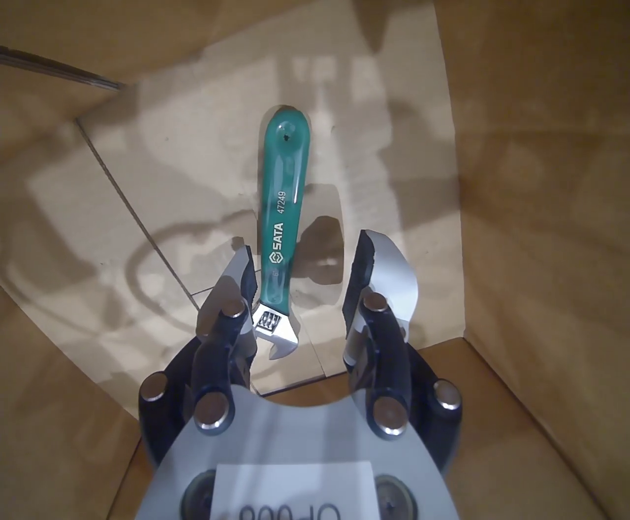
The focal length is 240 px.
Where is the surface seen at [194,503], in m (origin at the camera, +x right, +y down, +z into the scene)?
(-0.033, 0.075, 0.063)

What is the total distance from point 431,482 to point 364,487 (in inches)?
0.85

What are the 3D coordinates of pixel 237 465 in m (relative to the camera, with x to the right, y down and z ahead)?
(-0.020, 0.064, 0.066)

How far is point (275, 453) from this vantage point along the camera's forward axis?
6.9 centimetres

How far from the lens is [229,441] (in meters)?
0.07

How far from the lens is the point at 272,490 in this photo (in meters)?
0.06

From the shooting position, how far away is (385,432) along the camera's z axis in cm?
7.1

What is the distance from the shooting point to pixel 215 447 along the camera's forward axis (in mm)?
70

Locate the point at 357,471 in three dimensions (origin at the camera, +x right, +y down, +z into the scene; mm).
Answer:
(15, 66, 66)

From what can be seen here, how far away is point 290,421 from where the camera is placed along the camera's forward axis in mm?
75

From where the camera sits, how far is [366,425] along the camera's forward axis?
2.93 inches

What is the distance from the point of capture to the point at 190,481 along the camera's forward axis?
0.211 ft

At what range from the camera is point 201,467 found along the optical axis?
66 millimetres
